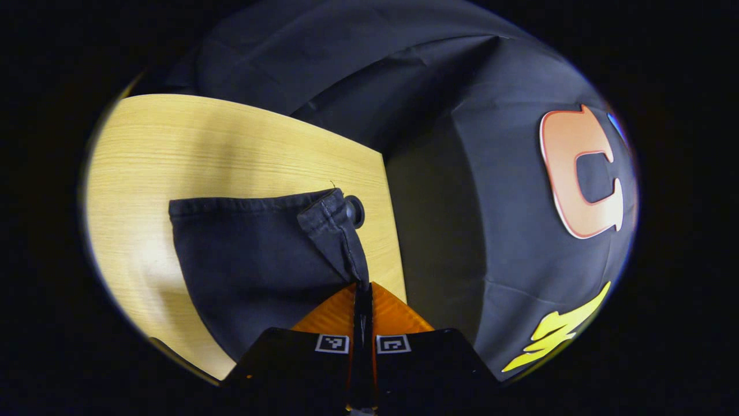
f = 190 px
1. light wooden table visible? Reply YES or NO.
YES.
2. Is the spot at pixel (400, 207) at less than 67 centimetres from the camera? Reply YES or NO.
YES.
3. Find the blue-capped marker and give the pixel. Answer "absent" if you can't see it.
absent
